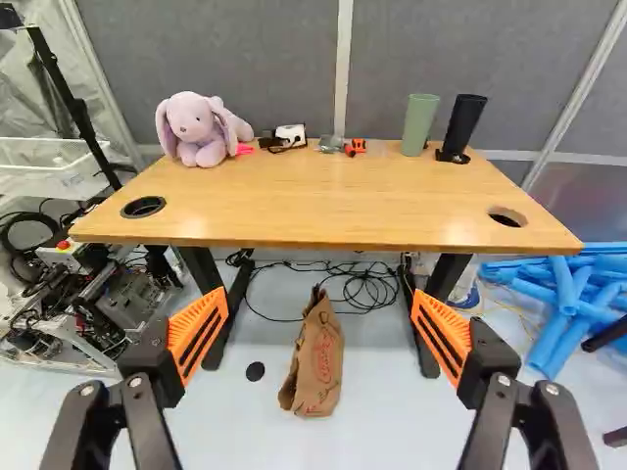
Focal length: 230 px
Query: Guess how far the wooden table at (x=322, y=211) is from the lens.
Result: roughly 531 mm
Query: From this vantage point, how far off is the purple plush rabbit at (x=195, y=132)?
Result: roughly 632 mm
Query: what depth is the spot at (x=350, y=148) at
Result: roughly 768 mm
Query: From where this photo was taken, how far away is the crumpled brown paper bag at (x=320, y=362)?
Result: roughly 793 mm
